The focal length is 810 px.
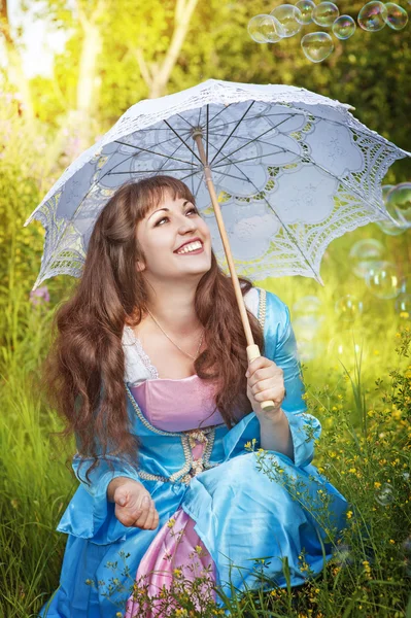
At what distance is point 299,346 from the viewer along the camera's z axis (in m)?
4.45

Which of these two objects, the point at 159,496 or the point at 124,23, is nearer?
the point at 159,496

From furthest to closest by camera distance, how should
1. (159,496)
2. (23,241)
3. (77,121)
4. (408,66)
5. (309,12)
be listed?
1. (408,66)
2. (77,121)
3. (23,241)
4. (309,12)
5. (159,496)

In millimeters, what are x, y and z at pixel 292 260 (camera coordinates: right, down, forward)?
(306, -173, 2850)

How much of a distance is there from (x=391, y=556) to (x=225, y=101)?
3.94ft

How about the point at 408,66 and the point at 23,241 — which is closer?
the point at 23,241

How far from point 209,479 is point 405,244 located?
4278mm

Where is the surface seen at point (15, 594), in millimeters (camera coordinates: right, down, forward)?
(-608, 917, 2586)

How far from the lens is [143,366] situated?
250cm

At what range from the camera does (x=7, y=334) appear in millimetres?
4281

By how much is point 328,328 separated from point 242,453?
2.41m

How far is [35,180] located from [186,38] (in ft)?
33.0

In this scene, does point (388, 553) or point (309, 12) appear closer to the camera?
point (388, 553)

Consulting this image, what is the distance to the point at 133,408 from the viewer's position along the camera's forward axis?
2518mm

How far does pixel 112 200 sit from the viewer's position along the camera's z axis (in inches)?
103

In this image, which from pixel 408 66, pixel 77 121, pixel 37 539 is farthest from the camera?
pixel 408 66

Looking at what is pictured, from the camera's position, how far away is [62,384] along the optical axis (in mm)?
2600

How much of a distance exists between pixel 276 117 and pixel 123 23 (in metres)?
10.4

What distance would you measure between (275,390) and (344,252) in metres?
4.27

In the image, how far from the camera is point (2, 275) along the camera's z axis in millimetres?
4508

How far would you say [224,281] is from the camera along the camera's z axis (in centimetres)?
272

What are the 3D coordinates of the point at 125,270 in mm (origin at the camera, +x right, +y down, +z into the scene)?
(-260, -125, 2605)

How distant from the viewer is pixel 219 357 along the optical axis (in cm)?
254
